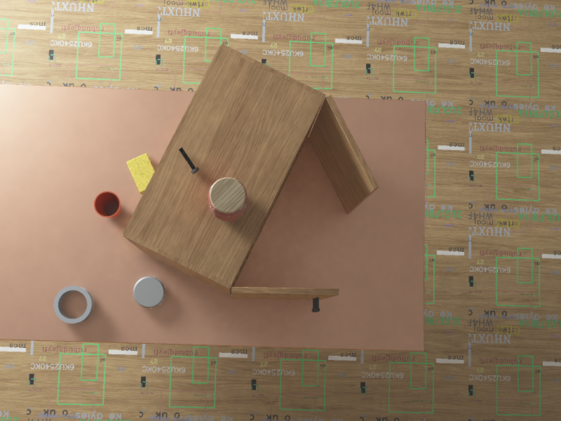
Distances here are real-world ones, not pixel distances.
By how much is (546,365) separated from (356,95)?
1.140 m

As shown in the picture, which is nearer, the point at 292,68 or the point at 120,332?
the point at 120,332

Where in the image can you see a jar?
[227, 198]

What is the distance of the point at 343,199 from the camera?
247.0 cm

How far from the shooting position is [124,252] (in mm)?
2489

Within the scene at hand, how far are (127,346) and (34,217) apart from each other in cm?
75.6

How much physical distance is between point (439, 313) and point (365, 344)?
733 millimetres

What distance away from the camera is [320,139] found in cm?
239.1

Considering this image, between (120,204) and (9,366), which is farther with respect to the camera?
(9,366)

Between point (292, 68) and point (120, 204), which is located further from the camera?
point (292, 68)

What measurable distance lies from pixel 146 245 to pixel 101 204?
48.8cm

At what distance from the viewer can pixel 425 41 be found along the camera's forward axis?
327.1cm

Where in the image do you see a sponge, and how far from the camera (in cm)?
(141, 171), 248.3 cm

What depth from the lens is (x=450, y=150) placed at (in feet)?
10.590

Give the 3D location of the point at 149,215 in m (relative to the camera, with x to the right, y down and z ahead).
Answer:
(-0.289, 0.010, 2.029)

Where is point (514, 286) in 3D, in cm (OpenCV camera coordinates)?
(81.1, 26.4, 318.1)

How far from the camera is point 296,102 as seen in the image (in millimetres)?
2078

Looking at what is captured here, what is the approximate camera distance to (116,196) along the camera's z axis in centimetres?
240.5

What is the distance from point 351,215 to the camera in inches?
99.82
